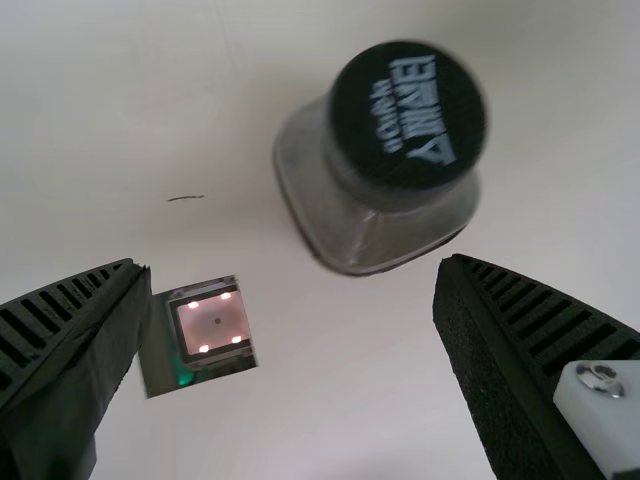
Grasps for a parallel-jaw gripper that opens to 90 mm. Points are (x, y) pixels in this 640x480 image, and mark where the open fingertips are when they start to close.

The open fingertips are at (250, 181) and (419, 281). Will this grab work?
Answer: No

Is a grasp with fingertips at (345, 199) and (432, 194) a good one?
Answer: No

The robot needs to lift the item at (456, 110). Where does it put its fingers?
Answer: [[307, 97], [469, 197]]

